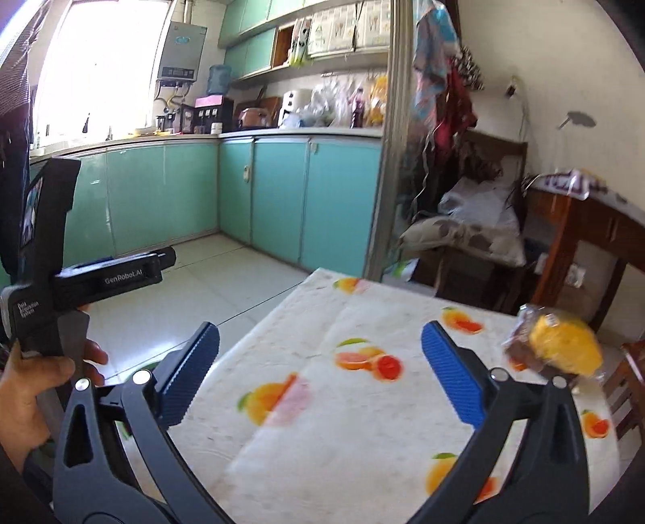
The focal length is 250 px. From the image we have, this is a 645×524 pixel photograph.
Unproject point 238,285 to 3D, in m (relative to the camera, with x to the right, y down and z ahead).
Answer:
(-0.409, 0.164, 1.178)

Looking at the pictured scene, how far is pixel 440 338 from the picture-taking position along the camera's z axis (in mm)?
93

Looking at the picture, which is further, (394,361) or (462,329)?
(462,329)

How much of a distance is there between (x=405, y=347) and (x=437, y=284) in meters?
0.52

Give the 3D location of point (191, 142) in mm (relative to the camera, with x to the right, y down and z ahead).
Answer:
(-869, -742, 1381)

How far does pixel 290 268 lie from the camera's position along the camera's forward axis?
1.40 meters

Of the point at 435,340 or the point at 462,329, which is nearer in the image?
the point at 435,340

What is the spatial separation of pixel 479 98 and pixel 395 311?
53.38 inches

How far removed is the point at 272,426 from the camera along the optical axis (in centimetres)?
16.8

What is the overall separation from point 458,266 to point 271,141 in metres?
1.31

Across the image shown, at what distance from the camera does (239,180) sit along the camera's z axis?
1.49m

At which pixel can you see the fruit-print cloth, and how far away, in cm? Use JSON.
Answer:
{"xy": [323, 403], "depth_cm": 19.6}

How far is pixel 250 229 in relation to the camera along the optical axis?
155.0 centimetres

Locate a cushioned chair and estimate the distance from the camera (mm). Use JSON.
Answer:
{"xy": [464, 238], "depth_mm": 771}

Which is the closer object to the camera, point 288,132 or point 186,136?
point 288,132

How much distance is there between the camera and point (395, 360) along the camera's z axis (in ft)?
0.82

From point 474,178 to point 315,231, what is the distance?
34.81 inches

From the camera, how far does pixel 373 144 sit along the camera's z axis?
93.3 centimetres

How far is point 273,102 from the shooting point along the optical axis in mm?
1736

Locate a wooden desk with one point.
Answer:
[591,223]
